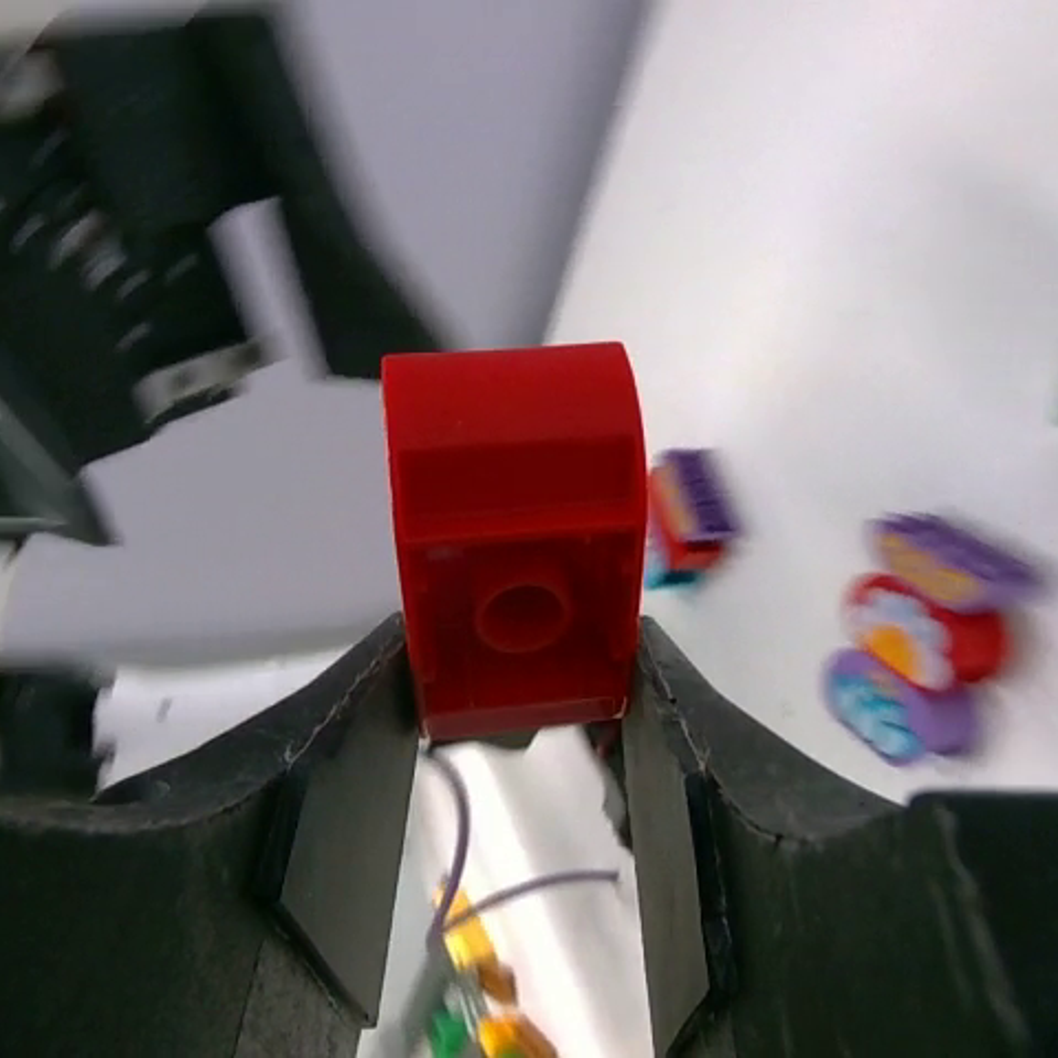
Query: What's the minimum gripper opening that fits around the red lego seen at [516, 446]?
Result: Probably around 0.031 m.
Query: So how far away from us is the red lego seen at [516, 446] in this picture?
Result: About 0.105 m.
